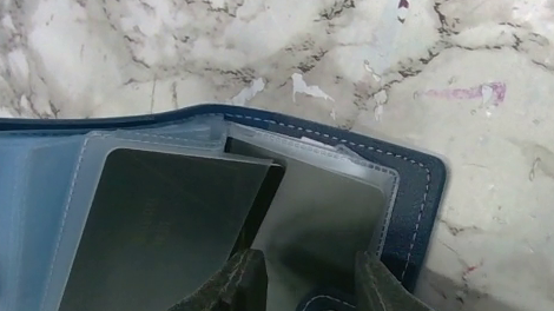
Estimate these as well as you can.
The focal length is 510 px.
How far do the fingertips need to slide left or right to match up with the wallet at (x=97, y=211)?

From here, 0.049 m to the left.

